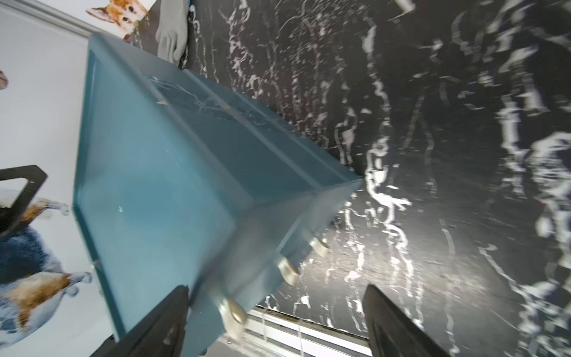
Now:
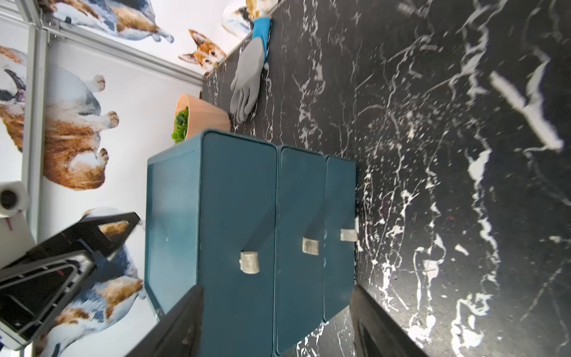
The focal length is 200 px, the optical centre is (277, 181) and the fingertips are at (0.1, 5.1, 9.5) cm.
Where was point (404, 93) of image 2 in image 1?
[313, 0]
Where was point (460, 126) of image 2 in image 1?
[354, 14]
